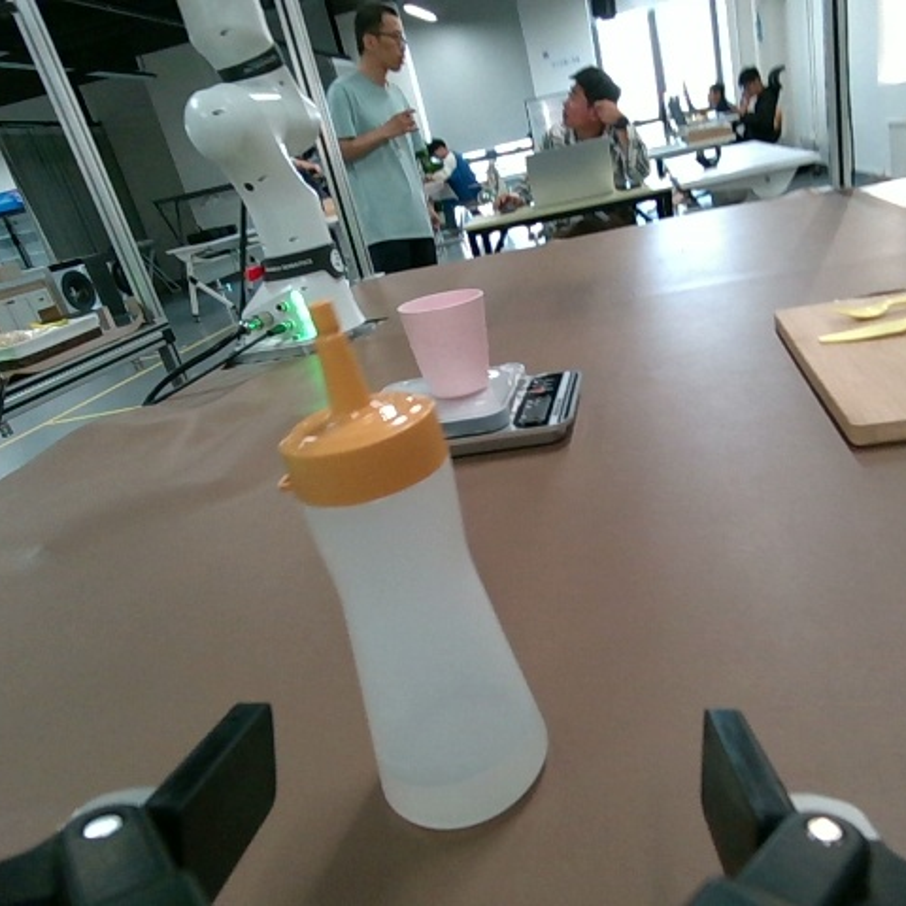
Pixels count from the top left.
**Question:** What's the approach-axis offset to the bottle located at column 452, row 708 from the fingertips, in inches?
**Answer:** about 3.7 in

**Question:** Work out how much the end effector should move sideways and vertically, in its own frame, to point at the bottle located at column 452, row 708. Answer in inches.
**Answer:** left: 0.8 in, down: 1.7 in

